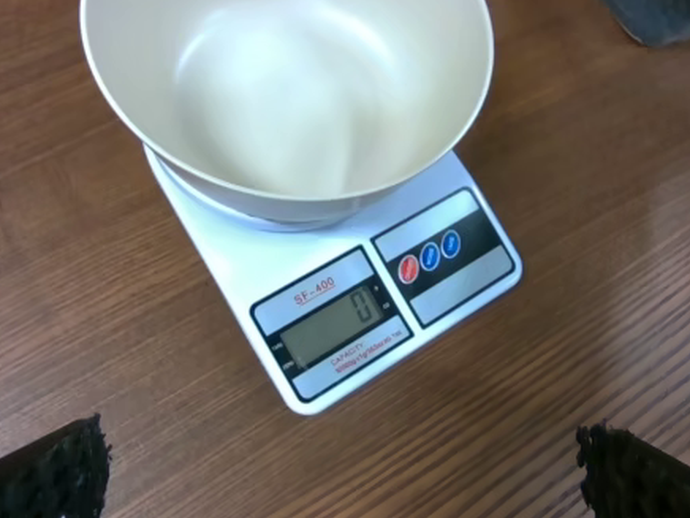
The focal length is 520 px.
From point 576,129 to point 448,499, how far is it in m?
0.249

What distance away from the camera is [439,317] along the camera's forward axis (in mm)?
272

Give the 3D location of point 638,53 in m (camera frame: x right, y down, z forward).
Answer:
(0.215, -0.151, 0.371)

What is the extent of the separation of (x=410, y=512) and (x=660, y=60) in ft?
1.175

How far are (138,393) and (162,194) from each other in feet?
0.354

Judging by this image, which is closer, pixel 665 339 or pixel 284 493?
pixel 284 493

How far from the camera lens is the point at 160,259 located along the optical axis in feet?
0.912

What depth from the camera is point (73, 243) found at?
27.4 centimetres

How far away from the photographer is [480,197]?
0.291 m

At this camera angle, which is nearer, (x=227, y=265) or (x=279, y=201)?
(x=279, y=201)

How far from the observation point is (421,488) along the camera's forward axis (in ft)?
0.858

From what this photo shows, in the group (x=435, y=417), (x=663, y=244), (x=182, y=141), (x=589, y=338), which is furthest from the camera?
(x=663, y=244)

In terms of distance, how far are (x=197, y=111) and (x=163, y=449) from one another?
16.7cm

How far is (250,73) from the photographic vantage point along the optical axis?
27.3cm

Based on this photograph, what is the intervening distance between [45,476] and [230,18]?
0.250 metres

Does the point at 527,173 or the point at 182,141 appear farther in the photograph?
the point at 527,173

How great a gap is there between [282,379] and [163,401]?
0.062 m

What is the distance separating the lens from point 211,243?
0.261 meters

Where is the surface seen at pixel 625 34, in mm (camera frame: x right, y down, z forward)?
(208, -166, 375)

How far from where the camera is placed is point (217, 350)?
0.268 metres

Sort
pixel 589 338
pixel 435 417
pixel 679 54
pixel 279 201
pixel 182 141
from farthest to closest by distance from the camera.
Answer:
1. pixel 679 54
2. pixel 589 338
3. pixel 435 417
4. pixel 182 141
5. pixel 279 201

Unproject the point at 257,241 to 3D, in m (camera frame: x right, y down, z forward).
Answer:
(-0.044, -0.009, 0.263)

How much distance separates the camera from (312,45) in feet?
0.923
